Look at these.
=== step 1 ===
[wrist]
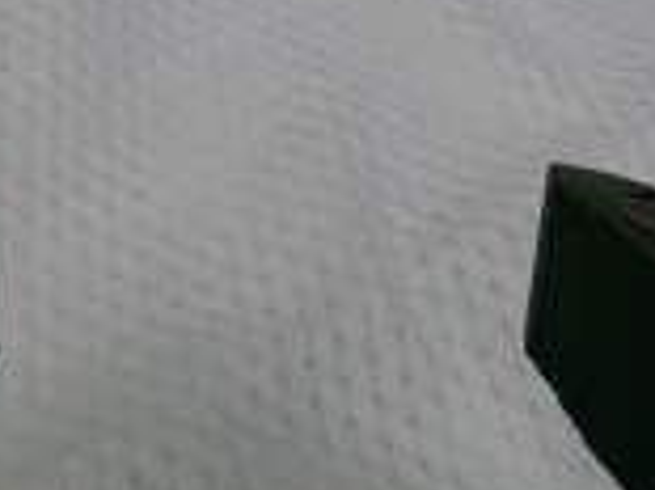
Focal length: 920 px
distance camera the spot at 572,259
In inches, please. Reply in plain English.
The camera's distance to the spot at 572,259 comes out to 3.8 in.
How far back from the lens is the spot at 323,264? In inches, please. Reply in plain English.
The distance from the camera to the spot at 323,264 is 7.4 in.
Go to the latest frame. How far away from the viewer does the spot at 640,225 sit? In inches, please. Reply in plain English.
From the lens, the spot at 640,225 is about 3.5 in away.
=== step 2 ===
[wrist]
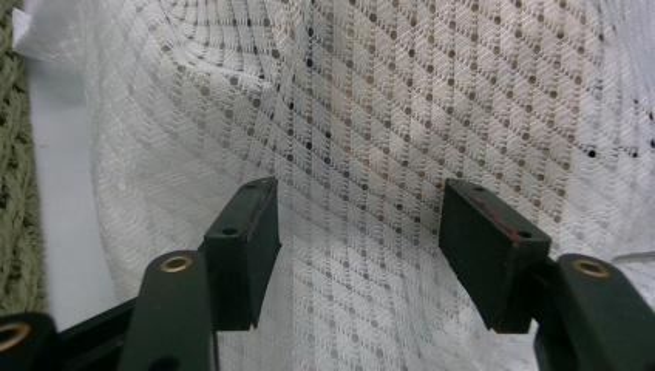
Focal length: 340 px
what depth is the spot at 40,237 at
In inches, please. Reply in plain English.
In camera coordinates, the spot at 40,237 has a depth of 4.9 in.
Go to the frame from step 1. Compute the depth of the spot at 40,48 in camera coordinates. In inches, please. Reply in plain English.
The camera sees the spot at 40,48 at a depth of 8.1 in.
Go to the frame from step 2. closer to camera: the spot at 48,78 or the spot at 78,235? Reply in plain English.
Looking at the spot at 48,78 and the spot at 78,235, the camera sits closer to the spot at 78,235.
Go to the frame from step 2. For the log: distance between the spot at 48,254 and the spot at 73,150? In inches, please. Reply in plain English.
The straight-line distance between the spot at 48,254 and the spot at 73,150 is 2.2 in.
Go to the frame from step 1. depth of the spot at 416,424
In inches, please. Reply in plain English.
The spot at 416,424 lies at roughly 6.9 in from the camera.
